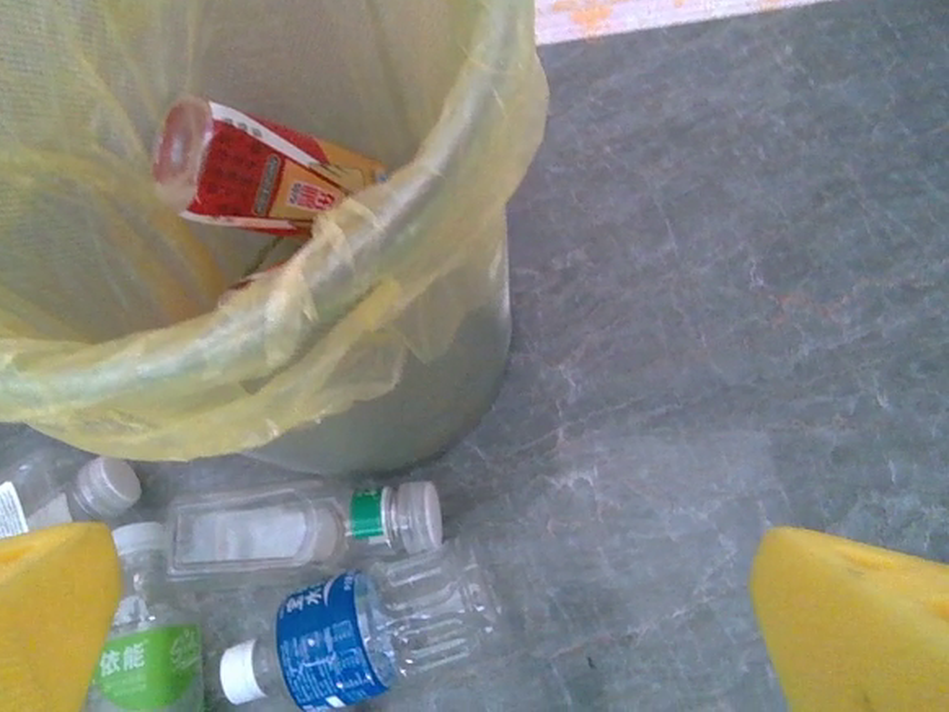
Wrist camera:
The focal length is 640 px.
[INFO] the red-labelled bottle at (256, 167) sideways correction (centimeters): 9.9 left
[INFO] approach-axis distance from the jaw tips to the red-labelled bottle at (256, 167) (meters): 0.285
